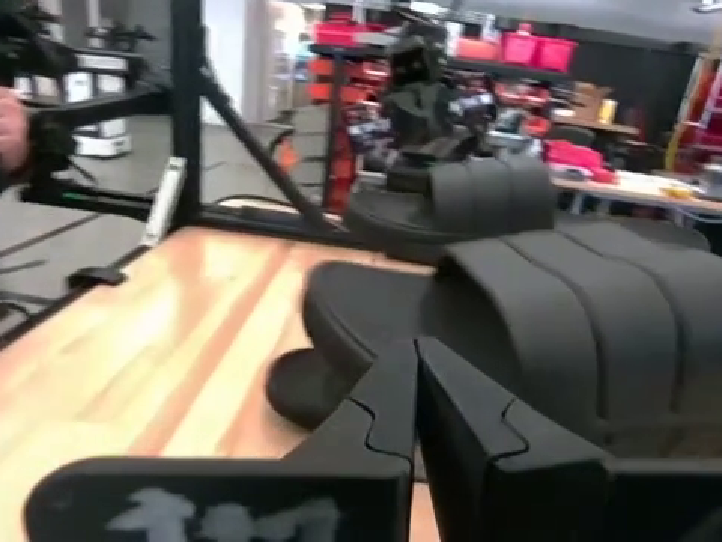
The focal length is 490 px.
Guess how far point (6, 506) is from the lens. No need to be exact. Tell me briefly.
Maybe 289 millimetres.
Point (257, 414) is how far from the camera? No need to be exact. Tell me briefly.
Roughly 385 millimetres.
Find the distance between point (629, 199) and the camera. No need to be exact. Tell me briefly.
2050 millimetres or so.
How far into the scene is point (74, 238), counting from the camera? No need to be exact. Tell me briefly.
About 2766 millimetres.
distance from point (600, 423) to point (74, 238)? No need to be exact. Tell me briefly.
Close to 3140 millimetres.
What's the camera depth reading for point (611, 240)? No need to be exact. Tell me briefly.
Looks like 181 millimetres.
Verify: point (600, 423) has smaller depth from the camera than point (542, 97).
yep
